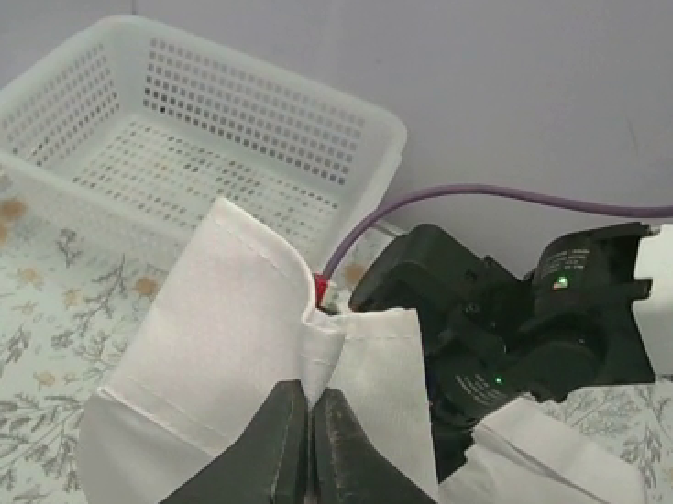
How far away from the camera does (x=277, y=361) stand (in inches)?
6.13

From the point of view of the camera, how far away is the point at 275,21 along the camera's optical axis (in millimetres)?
763

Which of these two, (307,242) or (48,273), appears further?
(307,242)

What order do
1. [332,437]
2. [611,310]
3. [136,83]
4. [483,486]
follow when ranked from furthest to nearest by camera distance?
[136,83]
[483,486]
[611,310]
[332,437]

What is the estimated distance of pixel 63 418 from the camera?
0.560 metres

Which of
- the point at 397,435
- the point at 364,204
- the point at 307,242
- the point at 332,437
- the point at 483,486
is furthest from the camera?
the point at 307,242

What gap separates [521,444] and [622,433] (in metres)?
0.111

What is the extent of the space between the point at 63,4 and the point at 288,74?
0.770 feet

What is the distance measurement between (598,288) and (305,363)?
0.830 ft

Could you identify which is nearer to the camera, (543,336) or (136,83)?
(543,336)

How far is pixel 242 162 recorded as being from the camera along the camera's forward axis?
31.76 inches

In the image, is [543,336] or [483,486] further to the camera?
[483,486]

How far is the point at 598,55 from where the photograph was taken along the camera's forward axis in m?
0.635

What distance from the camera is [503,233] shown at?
780mm

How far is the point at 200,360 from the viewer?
0.158m

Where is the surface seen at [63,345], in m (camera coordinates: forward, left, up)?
(0.607, 0.235, -0.080)

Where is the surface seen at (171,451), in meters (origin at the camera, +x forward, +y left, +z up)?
(0.155, 0.036, -0.044)

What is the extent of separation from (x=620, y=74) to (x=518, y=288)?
12.54 inches

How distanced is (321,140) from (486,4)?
0.216 m

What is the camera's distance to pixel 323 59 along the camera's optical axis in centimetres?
76.2

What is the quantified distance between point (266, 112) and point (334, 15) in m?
0.124

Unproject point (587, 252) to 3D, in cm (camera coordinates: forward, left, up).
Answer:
(38.3, -13.2, 0.0)

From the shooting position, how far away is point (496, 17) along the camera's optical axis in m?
0.657
